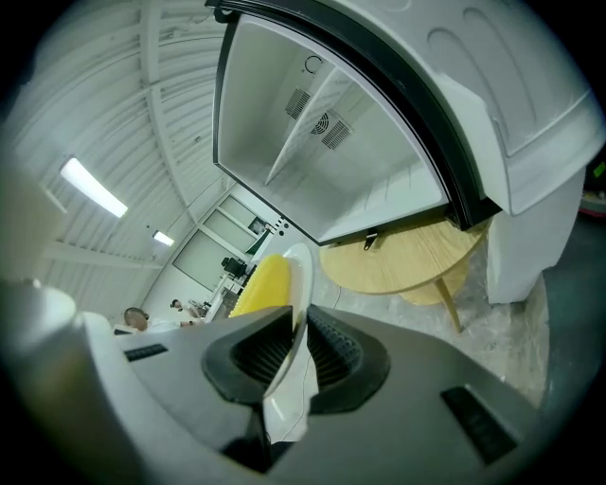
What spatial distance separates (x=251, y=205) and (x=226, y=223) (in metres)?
1.157

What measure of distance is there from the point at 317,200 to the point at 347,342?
48.5 cm

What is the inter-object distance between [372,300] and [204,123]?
11.801ft

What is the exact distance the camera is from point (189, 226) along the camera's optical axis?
4191mm

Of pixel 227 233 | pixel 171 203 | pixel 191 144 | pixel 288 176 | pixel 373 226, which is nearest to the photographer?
pixel 373 226

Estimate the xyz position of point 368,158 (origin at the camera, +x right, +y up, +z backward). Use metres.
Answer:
(0.195, 0.240, -0.367)

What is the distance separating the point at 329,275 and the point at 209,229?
5544 mm

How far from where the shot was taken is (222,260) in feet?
15.454

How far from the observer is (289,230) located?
2855mm

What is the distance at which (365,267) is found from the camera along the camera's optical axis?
314mm

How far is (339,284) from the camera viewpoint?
0.349 m

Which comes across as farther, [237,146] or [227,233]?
[227,233]

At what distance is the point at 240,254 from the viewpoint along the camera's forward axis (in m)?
4.964

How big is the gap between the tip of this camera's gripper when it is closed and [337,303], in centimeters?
125.1

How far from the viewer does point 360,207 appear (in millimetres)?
381

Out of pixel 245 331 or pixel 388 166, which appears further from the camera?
pixel 388 166

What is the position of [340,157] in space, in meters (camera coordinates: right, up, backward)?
(0.120, 0.262, -0.411)

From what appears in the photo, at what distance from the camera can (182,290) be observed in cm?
390.0

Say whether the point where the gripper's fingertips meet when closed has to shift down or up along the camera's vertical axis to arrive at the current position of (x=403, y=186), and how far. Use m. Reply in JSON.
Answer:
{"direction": "up", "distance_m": 0.174}

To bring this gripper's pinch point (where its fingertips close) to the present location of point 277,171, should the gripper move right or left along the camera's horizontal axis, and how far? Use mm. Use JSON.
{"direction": "left", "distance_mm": 73}

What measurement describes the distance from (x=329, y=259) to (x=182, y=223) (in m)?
4.910

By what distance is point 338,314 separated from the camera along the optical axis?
0.088 metres

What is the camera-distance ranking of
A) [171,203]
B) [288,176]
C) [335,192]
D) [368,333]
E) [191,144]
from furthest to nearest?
[171,203] → [191,144] → [335,192] → [288,176] → [368,333]

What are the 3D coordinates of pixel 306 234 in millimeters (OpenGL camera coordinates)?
(12, 19, -480)

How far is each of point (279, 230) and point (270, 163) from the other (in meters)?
2.373

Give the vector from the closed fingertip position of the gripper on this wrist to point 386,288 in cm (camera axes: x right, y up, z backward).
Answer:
(16.3, -3.7, -13.0)

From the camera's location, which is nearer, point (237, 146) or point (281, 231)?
point (237, 146)
